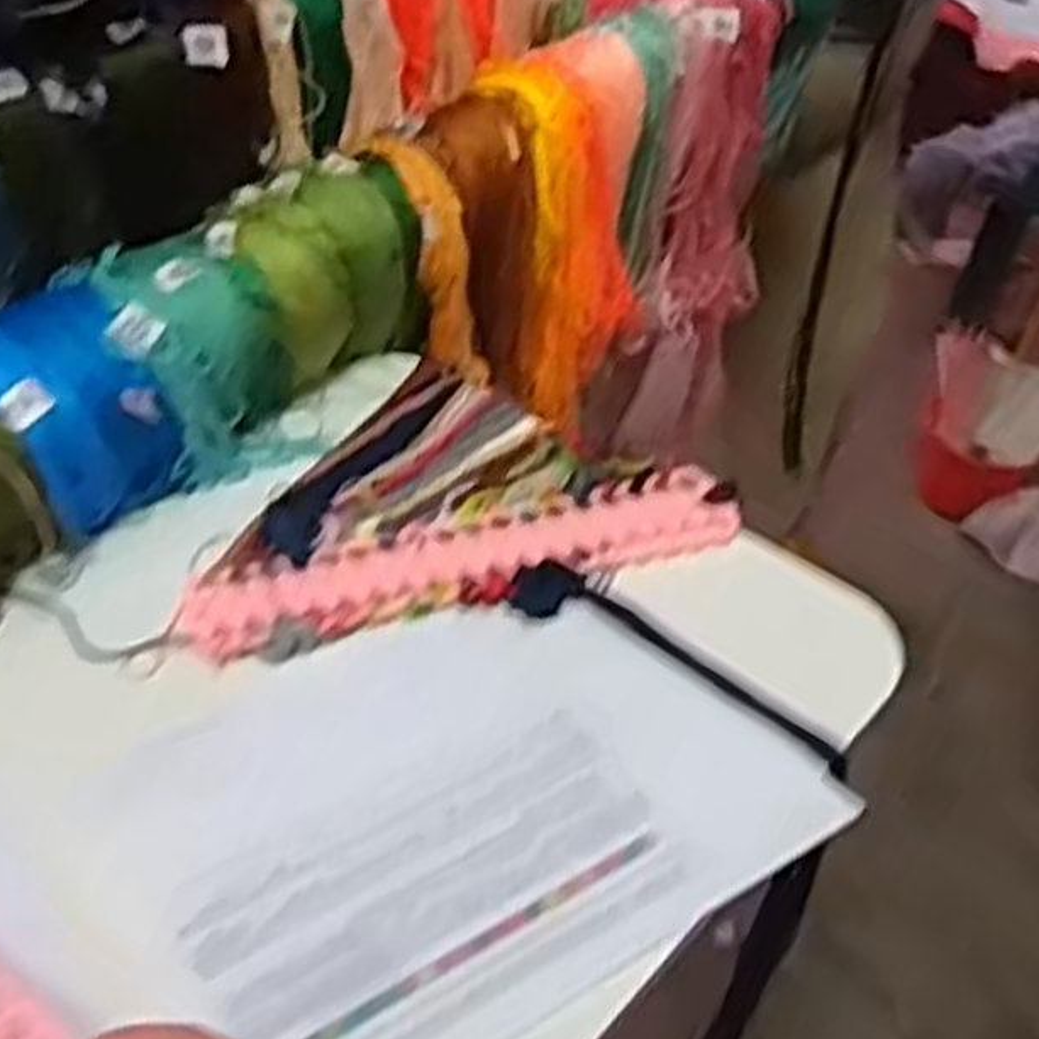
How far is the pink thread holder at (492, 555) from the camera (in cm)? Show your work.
Edge pixels: (172, 635), (734, 501)
Real size ~ 30.1 cm
Apparent size = sqrt((734 - 172)**2 + (635 - 501)**2) = 578 px
Focal length ~ 1340 px
Depth = focal length * real size / apparent size = 1340 * 30.1 / 578 = 69.8 cm
